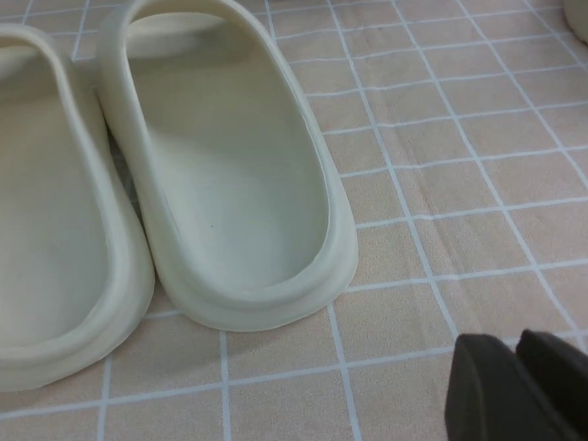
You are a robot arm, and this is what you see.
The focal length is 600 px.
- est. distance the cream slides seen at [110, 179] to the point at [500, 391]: 215 mm
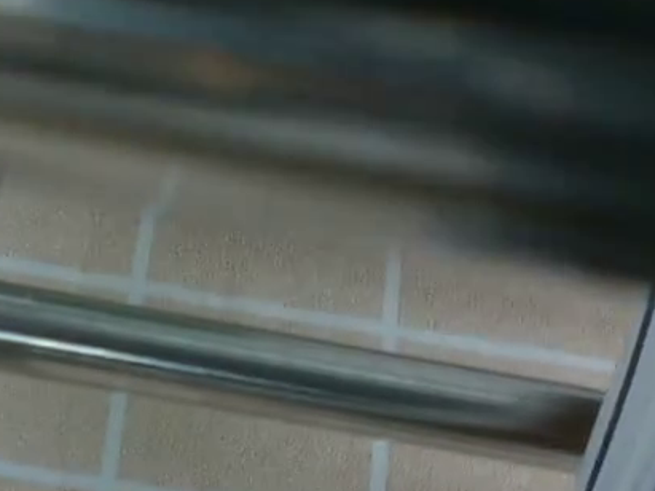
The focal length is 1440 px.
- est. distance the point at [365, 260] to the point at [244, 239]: 24 mm
